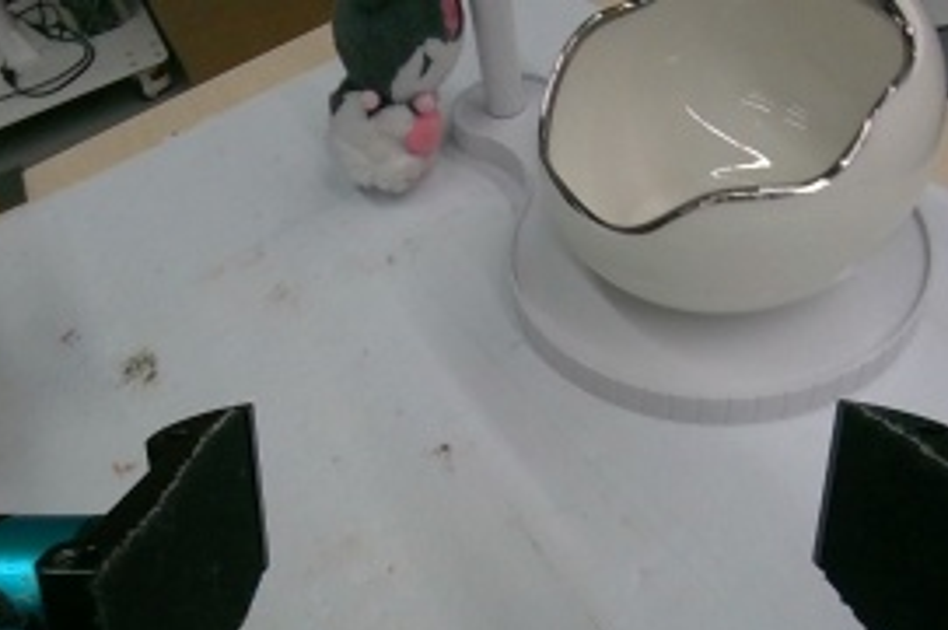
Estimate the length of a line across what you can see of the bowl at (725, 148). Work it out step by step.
True size ~ 12.5 cm
Edges: (540, 157), (932, 157)
Size in the image = 932 - 540 = 392 px
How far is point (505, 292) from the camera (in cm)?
33.0
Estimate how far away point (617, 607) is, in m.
0.243
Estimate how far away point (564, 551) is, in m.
0.256
